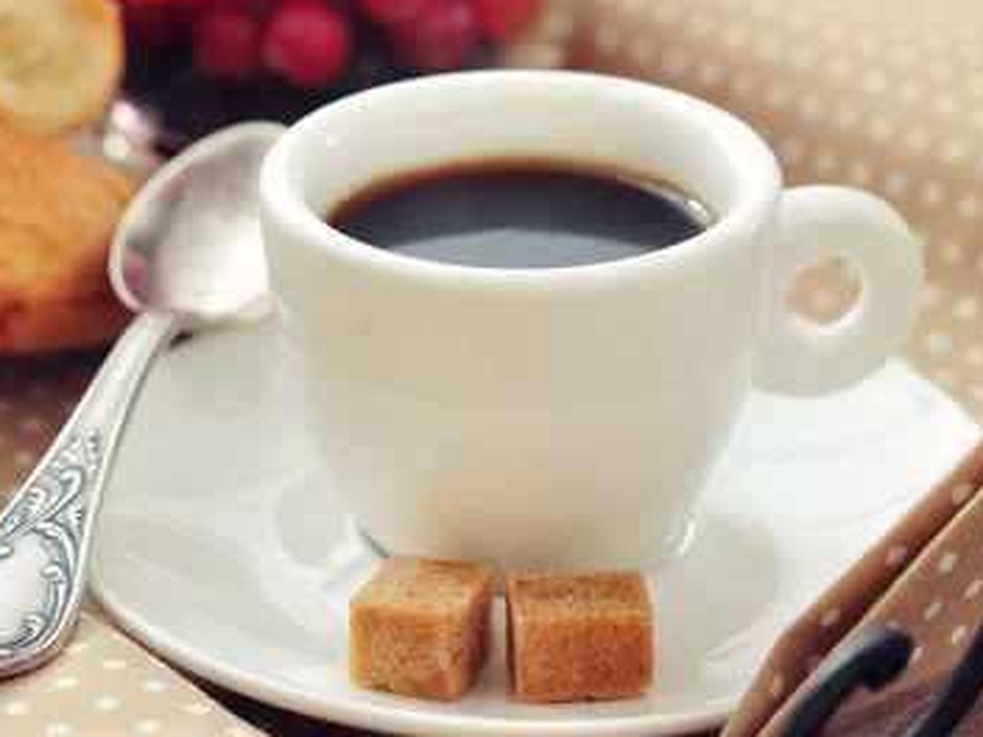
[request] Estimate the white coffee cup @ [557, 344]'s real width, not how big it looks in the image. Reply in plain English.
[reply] 65 millimeters or so.
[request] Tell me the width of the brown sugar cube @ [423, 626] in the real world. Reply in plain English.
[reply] Probably around 18 millimeters.
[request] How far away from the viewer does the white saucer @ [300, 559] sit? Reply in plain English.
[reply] That's 424 millimeters.
